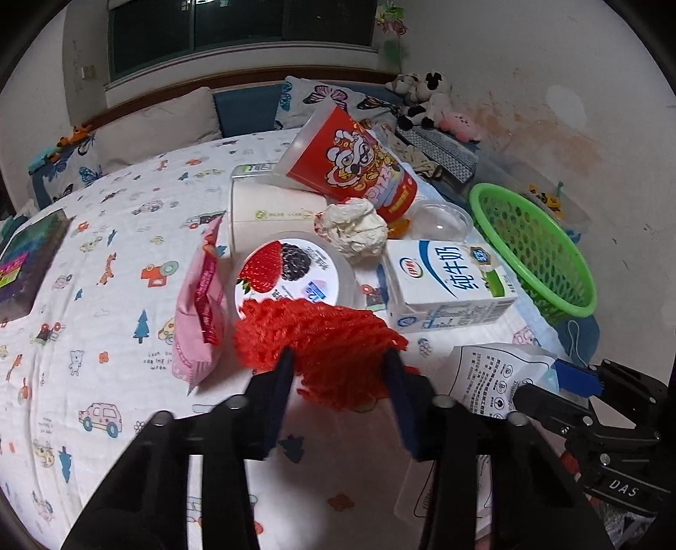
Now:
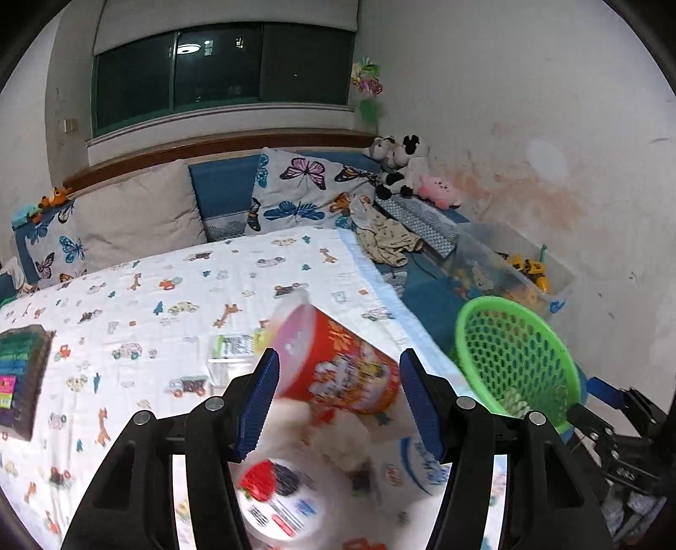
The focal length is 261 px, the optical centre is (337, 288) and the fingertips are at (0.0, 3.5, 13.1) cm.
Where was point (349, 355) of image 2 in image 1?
[365, 136]
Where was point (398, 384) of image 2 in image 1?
[413, 187]
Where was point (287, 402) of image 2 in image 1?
[304, 197]
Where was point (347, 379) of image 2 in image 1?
[365, 157]
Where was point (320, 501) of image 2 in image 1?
[332, 283]
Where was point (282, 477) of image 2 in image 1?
[290, 256]
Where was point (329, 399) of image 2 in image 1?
[346, 175]
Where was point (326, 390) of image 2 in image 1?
[344, 160]
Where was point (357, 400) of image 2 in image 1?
[374, 187]
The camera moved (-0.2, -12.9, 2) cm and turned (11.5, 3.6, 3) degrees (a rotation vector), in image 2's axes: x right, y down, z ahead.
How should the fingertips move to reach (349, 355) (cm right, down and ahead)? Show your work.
In image 1: (365, 136)
Lens distortion: too large to triangulate
Depth by eye ≈ 18.5 cm
Right of the camera ≈ 0.9 cm
Down from the camera ≈ 4.9 cm
Offset = (right, down, depth) - fingertips = (0.9, 4.9, 18.5) - (0.0, 3.5, 13.1) = (0.9, 1.4, 5.4) cm
Between the fingers? no
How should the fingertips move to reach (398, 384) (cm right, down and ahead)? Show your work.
In image 1: (413, 187)
Lens distortion: too large to triangulate
Depth by eye ≈ 21.1 cm
Right of the camera ≈ 5.3 cm
Down from the camera ≈ 8.3 cm
Offset = (right, down, depth) - fingertips = (5.3, 8.3, 21.1) - (0.0, 3.5, 13.1) = (5.3, 4.8, 8.0) cm
Between the fingers? no
